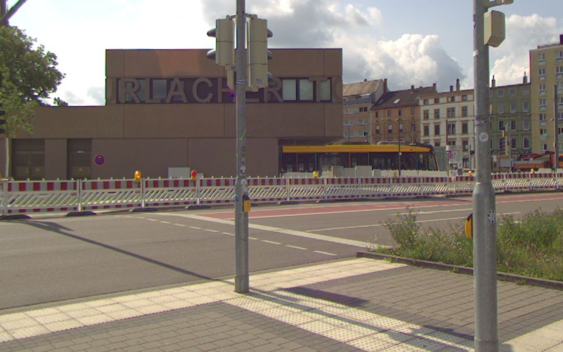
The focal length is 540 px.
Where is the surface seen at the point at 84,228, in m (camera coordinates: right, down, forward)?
(-4.20, 1.07, 11.42)

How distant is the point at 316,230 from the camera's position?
38.5 ft

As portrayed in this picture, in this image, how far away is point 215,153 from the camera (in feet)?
95.2

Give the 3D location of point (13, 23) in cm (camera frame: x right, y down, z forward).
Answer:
(-3790, -2072, 7467)

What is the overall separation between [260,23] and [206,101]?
2299cm

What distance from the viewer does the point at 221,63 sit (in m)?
6.31

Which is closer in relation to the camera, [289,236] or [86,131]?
[289,236]

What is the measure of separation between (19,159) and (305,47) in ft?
54.4

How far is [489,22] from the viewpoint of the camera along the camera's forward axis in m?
3.85

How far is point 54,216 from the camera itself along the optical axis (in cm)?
1370

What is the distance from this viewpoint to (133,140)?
28858 mm

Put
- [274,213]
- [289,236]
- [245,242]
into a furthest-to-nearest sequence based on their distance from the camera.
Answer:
[274,213] > [289,236] > [245,242]

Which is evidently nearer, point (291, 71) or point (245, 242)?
point (245, 242)

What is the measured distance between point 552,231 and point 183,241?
660 centimetres

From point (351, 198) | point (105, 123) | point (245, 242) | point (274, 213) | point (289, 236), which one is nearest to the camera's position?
point (245, 242)

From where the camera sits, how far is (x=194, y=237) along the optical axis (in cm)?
1030

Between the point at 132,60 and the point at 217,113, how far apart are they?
17.6ft

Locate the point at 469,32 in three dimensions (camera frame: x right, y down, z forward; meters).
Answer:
(1.37, -1.01, 3.93)

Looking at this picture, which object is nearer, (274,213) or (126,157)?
(274,213)

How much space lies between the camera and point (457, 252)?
7877mm

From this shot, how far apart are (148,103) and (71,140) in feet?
15.3

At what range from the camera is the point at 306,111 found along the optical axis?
1149 inches

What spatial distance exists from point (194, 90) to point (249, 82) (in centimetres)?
2325
